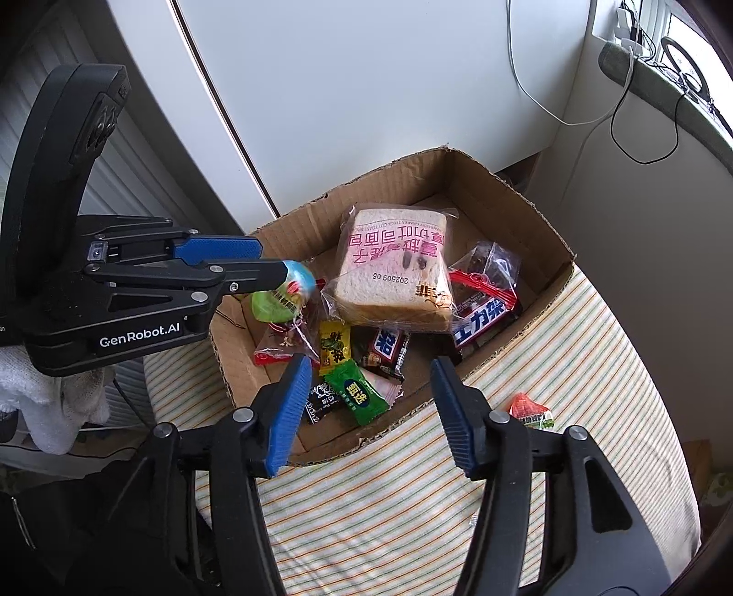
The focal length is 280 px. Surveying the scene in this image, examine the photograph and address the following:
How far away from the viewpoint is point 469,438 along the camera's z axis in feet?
0.221

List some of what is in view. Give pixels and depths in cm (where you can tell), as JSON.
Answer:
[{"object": "green jelly cup", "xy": [274, 304]}, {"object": "red jelly cup", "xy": [528, 410], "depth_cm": 17.5}, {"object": "white cabinet", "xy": [366, 92], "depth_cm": 22.3}, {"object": "bagged bread slice", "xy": [393, 271], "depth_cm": 19.1}, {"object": "cardboard box", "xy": [499, 193], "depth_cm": 21.9}, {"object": "green candy packet", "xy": [360, 396], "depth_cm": 18.9}]

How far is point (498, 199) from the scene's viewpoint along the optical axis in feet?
0.731

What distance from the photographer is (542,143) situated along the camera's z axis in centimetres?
46.5

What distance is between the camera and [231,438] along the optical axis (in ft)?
0.199

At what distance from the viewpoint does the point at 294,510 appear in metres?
0.169

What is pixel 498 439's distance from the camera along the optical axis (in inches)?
2.56

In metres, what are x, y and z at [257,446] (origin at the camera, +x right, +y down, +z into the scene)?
(-0.031, 0.043, 0.063)

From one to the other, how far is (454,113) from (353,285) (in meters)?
0.276

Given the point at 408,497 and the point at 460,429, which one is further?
the point at 408,497

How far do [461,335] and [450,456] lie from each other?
3.80 inches

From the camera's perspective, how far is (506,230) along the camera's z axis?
0.229 m

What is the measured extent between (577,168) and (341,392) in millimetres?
644

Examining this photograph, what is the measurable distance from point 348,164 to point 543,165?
54.3 cm

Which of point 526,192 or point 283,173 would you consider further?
point 526,192

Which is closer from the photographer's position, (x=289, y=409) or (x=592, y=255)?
(x=289, y=409)

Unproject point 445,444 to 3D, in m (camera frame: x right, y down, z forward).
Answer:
(0.058, 0.121, 0.185)

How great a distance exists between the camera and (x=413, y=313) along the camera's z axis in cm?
17.7
